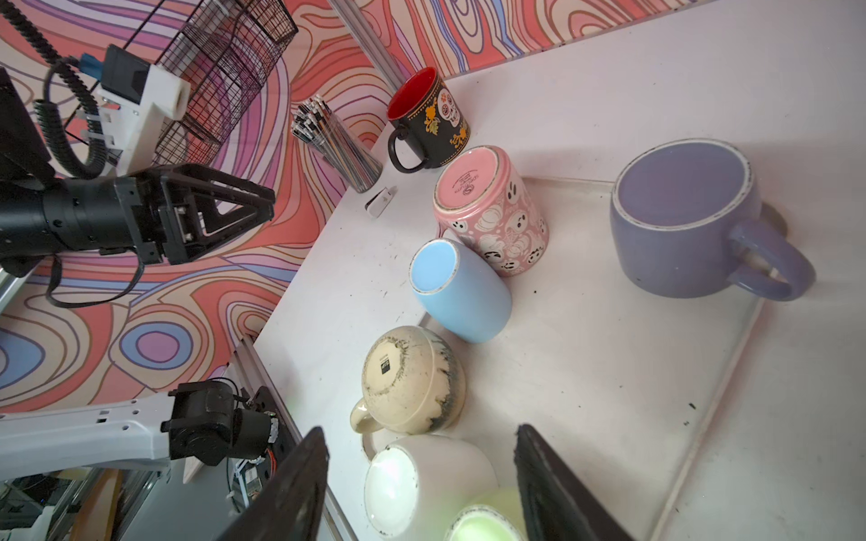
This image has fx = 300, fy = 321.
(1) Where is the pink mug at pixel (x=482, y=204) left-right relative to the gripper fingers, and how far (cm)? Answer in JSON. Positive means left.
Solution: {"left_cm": -6.4}
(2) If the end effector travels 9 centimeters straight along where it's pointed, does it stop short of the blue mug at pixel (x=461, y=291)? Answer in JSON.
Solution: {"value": true}
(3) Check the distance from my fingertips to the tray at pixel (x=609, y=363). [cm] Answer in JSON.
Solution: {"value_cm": 23.6}
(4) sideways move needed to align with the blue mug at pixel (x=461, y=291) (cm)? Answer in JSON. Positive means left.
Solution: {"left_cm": -4.5}
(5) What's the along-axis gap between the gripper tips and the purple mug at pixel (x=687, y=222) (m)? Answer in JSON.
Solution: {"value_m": 0.123}
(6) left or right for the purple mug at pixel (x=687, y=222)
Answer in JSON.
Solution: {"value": "right"}
